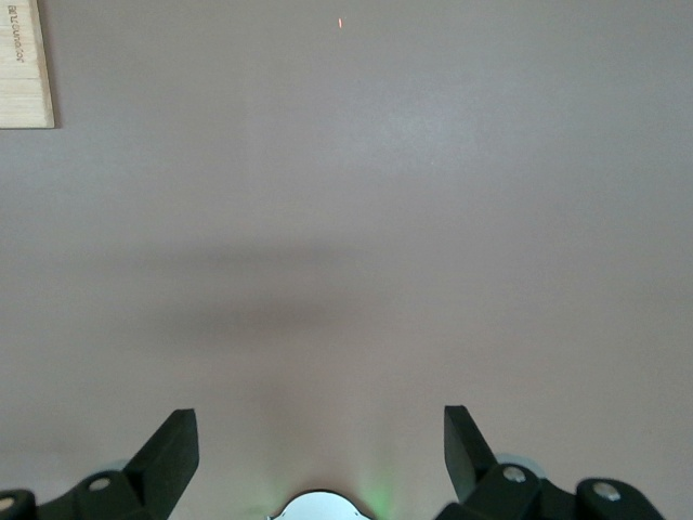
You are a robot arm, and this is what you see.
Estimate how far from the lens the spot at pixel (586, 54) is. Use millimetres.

About 578 millimetres.

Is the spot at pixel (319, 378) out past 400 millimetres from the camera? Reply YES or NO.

YES

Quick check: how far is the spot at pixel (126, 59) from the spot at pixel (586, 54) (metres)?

Just about 0.645 metres.

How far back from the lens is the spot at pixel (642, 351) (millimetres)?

Approximately 662 millimetres.

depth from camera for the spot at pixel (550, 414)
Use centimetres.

The spot at pixel (550, 414) sits about 68.5 centimetres away.

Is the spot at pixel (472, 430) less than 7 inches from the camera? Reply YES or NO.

YES

